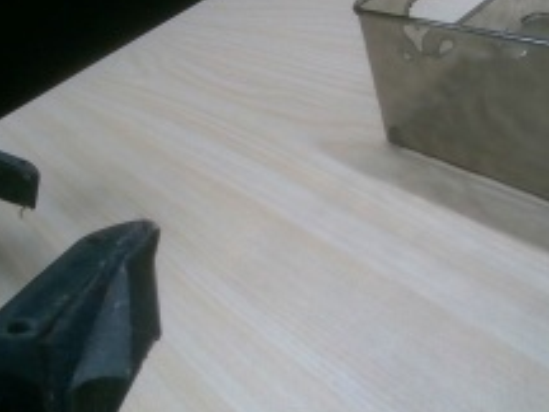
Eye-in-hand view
point <466, 3> distance from viewpoint: 38.4 cm
3D distance between point <466, 3> and point <413, 217>: 21.3 cm
viewer distance to point <196, 232>: 28.9 cm
measured depth of point <413, 217>: 25.0 cm
point <34, 235> distance from viewpoint: 33.1 cm
range to point <54, 387>: 6.7 cm
spatial distance point <54, 387> to point <196, 232>: 22.3 cm
spatial distance point <34, 235> to point <174, 108>: 12.9 cm
